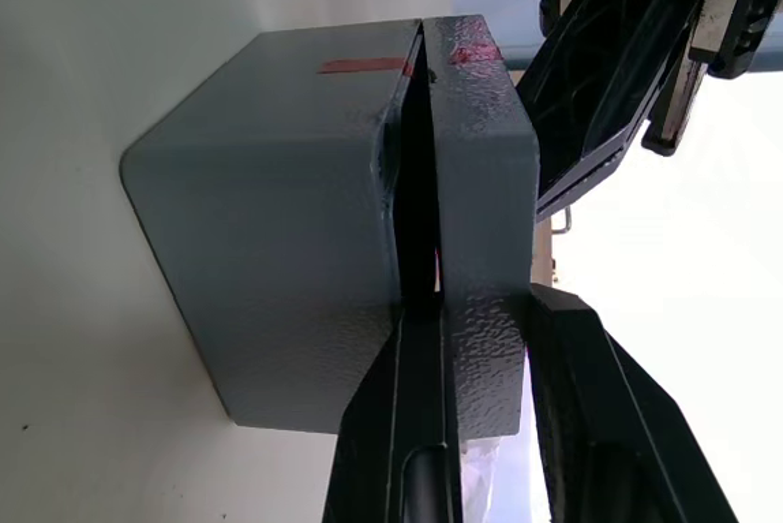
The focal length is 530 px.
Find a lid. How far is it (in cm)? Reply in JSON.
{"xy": [483, 153], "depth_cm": 7.9}
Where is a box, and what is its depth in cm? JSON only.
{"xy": [280, 221], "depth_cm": 8.4}
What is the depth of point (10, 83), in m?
0.068
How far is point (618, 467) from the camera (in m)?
0.063
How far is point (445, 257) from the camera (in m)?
0.088
